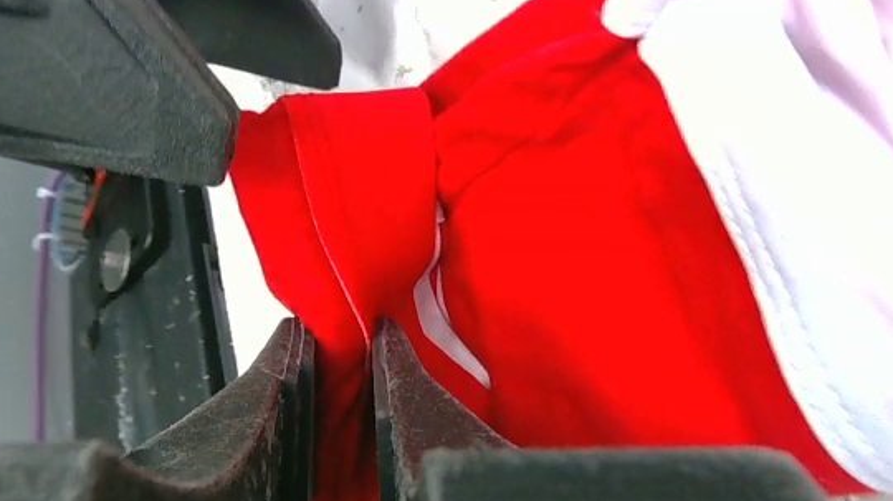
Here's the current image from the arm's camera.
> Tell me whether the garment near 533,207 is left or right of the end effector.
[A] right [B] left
A
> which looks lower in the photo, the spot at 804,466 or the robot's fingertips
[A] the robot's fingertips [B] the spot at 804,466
B
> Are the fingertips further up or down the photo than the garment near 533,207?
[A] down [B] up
A
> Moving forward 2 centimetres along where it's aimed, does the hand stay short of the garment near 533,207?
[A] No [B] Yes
A
